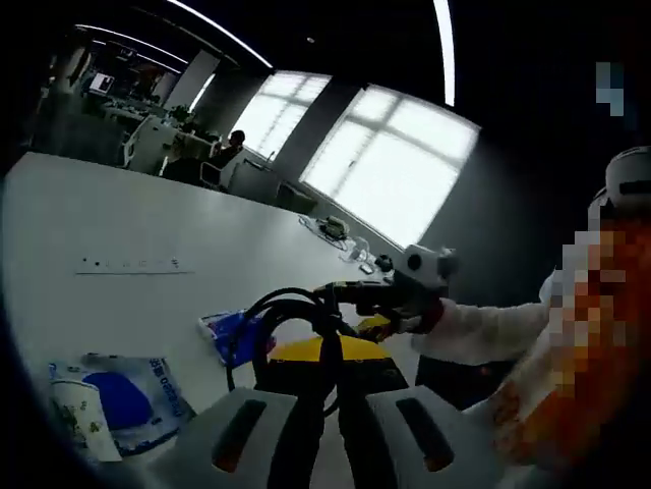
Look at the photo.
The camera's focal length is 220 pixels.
What's the spatial distance between the point at column 514, row 283 and the point at column 402, row 205 in feet? Roughly is fine.
5

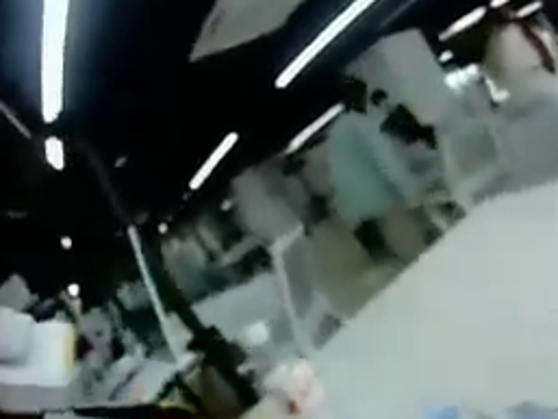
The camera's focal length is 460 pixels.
What's the spatial distance between the point at column 57, row 344 and the point at column 235, row 155 in feet? Roughly is fine.
16

